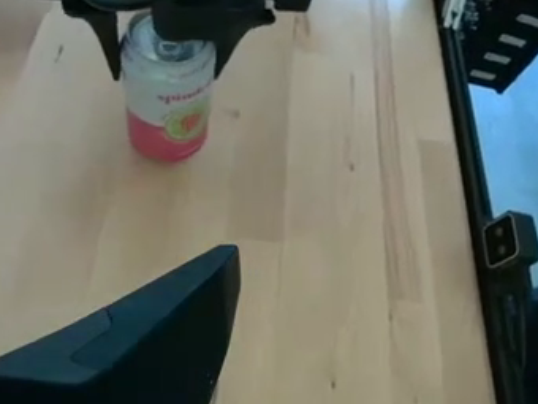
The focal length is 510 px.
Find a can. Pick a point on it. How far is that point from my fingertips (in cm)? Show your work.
Where the fingertips would meet: at (392, 266), depth ≈ 11.0 cm
Can: at (170, 67), depth ≈ 34.9 cm
Ahead = object depth - fingertip depth = 34.9 - 11.0 = 23.9 cm
Right of the fingertips ≈ -12.9 cm
Down from the fingertips ≈ -9.4 cm
Distance = √(ahead² + right² + down²) = √(23.9² + (-12.9)² + (-9.4)²) = 28.7 cm
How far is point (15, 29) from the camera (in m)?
0.453
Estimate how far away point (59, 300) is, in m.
0.359
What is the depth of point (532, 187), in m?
1.760
